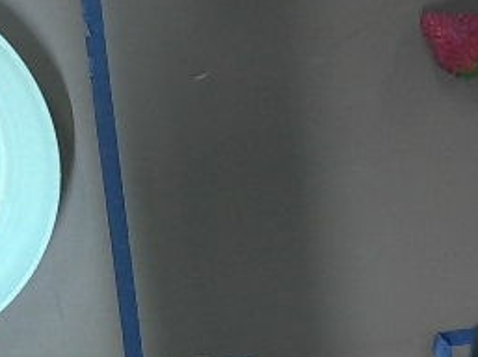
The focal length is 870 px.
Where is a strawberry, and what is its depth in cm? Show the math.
Location: (465, 41)
Edge pixels: (460, 13), (460, 75)
Apparent size = 75 − 13 = 62 px
Physical size ≈ 3.0 cm
Depth = focal length × physical size ÷ apparent size = 870 × 3.0 ÷ 62 = 42.1 cm
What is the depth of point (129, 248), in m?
0.46
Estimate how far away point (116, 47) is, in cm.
43.6
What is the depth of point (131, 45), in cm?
43.6
